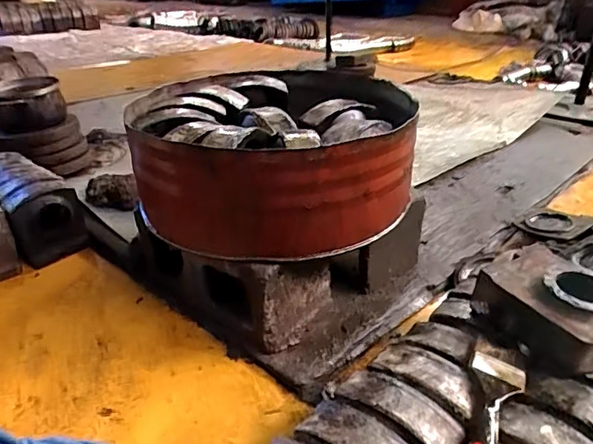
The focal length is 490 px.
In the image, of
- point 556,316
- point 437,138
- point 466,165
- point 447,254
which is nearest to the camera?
point 556,316

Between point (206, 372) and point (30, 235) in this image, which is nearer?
point (206, 372)

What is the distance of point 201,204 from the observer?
33.95 inches

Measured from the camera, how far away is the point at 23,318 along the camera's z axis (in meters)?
1.10

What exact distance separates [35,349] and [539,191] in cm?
137.6

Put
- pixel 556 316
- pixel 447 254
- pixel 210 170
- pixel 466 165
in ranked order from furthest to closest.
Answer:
pixel 466 165 → pixel 447 254 → pixel 210 170 → pixel 556 316

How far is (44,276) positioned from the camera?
1252 mm

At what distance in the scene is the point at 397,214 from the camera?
2.977 ft

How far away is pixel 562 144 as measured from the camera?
5.621 ft

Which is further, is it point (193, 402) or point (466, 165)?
point (466, 165)

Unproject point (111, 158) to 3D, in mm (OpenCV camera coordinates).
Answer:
(-792, -273, 2113)

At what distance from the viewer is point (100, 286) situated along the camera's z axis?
1.19 metres

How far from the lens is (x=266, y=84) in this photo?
3.911 ft

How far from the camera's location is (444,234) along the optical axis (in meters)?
1.26

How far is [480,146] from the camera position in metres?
1.76

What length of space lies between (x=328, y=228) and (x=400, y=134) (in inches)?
7.76

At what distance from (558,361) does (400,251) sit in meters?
0.46

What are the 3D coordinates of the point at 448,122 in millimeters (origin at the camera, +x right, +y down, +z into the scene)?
(610, -401, 1974)

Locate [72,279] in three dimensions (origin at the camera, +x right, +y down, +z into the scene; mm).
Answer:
(-556, 144, 1223)

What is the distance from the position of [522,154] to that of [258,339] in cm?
120.2

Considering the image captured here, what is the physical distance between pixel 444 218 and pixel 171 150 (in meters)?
0.81

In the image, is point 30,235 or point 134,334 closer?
point 134,334

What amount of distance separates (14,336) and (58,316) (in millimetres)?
92
